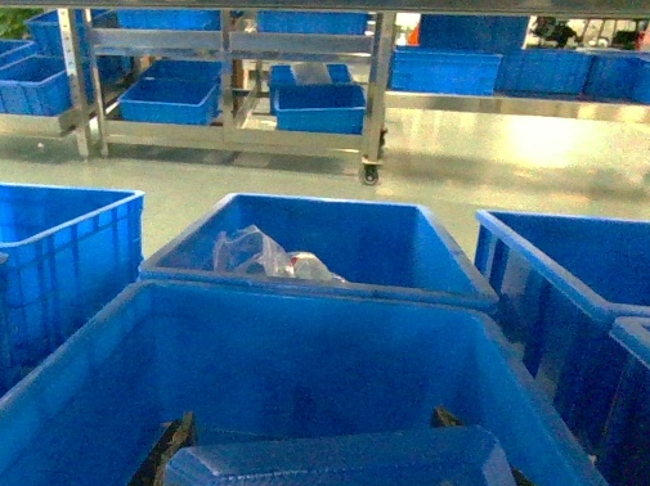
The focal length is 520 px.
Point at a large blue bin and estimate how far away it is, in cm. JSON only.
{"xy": [386, 232], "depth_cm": 89.5}
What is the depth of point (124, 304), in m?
0.435
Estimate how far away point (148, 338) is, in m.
0.488
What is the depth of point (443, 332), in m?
0.460
